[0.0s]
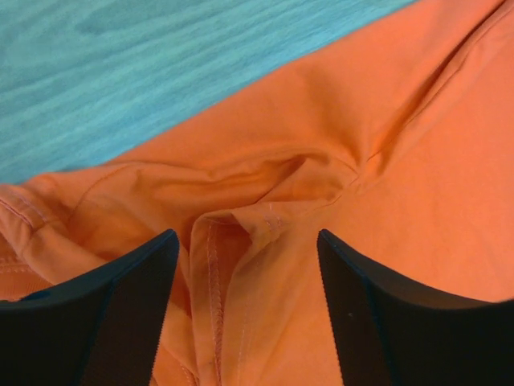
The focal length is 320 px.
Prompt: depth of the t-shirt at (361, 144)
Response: 19.4 cm

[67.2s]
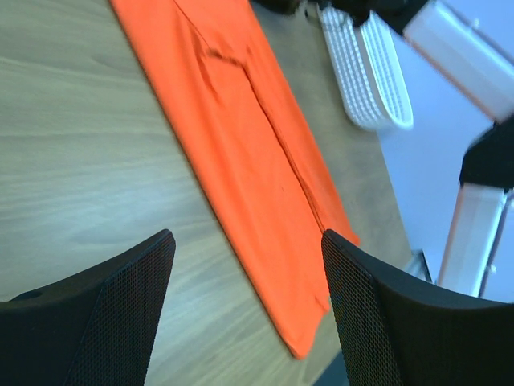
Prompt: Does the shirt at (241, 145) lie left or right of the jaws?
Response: left

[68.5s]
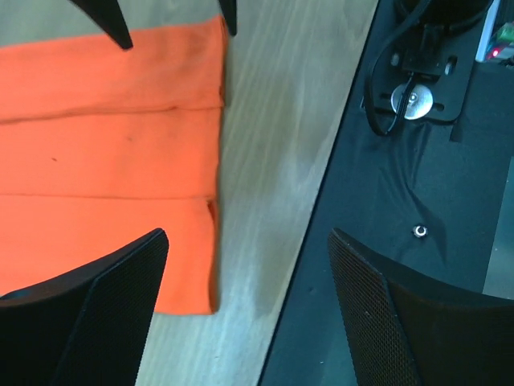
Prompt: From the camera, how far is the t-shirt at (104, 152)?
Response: 29.2 cm

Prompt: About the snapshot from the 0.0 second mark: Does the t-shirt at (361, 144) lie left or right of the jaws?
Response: right

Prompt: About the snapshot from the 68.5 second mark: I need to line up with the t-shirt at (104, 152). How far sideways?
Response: left by 13.8 cm

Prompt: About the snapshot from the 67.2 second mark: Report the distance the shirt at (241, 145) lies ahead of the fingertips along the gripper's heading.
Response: 21.2 cm

